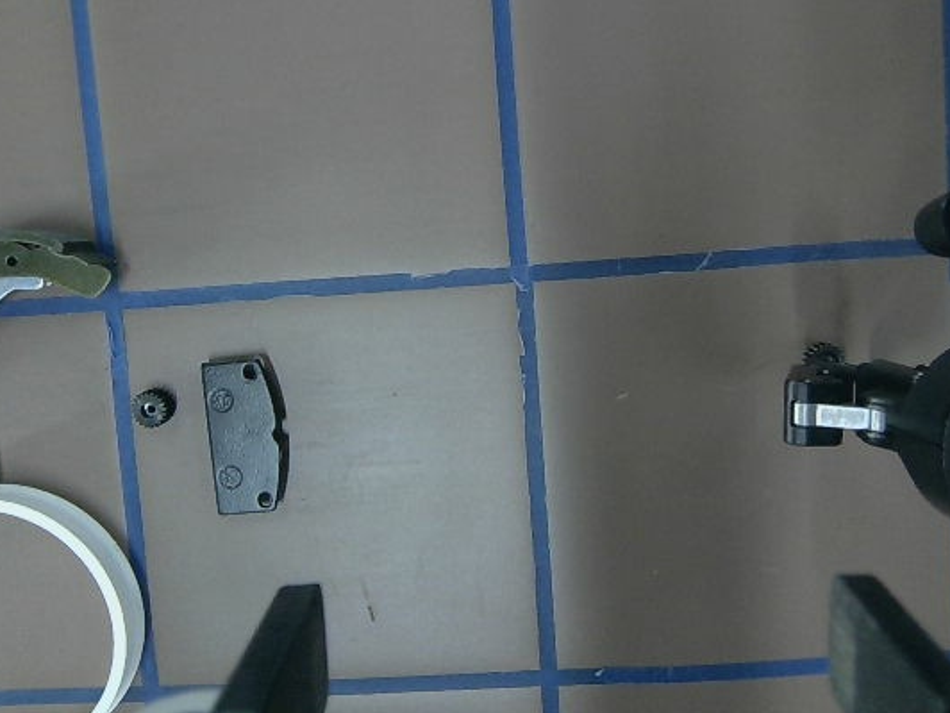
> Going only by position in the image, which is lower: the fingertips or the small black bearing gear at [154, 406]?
the fingertips
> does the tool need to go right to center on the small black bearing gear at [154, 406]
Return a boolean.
false
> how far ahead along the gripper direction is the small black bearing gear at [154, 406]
approximately 31.1 centimeters
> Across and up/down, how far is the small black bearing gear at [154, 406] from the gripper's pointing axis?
21.7 centimeters to the left / 3.8 centimeters down
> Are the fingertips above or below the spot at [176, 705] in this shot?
above
